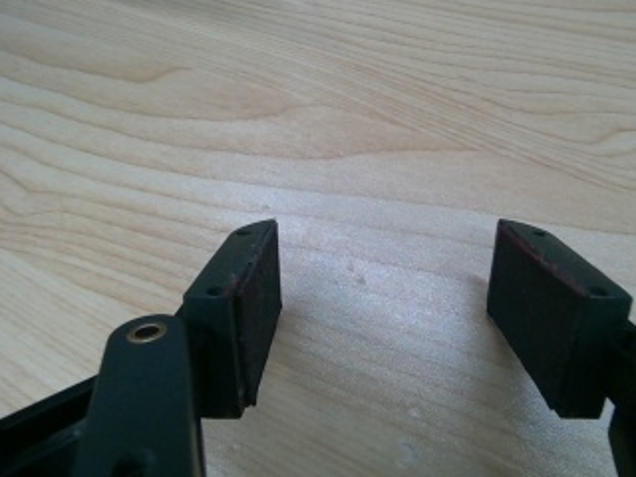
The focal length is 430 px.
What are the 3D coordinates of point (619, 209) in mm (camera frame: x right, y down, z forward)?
(85, -8, 115)

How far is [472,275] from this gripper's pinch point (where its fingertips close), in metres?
0.025

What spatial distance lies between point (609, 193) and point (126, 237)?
141 millimetres

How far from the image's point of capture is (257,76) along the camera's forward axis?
157mm

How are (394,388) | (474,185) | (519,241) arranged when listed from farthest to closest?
(474,185)
(394,388)
(519,241)

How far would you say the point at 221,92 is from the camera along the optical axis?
0.155 metres

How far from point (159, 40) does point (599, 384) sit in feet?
0.601

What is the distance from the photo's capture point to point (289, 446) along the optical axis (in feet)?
0.314

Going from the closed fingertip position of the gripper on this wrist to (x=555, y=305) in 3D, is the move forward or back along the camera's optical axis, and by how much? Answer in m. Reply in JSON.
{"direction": "back", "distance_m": 0.042}

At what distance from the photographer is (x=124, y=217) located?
132 mm

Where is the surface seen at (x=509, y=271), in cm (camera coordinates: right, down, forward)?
(3.8, 0.6, 8.2)

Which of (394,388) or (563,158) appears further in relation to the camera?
(563,158)

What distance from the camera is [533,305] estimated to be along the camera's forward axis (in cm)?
7.3

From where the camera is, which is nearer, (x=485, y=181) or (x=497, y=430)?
(x=497, y=430)

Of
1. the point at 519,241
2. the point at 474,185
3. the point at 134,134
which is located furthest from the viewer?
the point at 134,134

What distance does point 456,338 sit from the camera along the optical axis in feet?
0.337

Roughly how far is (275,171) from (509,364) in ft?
0.279

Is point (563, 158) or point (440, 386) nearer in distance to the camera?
point (440, 386)

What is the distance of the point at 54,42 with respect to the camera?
0.590ft

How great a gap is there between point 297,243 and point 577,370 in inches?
2.98

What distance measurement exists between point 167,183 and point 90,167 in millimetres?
28

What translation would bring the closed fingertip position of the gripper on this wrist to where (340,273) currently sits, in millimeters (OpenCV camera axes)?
(-10, 6, 6)

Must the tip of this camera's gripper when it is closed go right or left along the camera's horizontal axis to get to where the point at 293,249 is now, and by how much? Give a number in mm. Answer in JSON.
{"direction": "left", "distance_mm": 23}

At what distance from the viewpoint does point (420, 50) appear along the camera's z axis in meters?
0.155

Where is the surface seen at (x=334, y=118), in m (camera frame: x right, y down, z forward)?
(0.006, -0.040, 0.142)

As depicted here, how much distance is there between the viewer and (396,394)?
9.8 centimetres

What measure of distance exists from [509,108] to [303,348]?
0.102 m
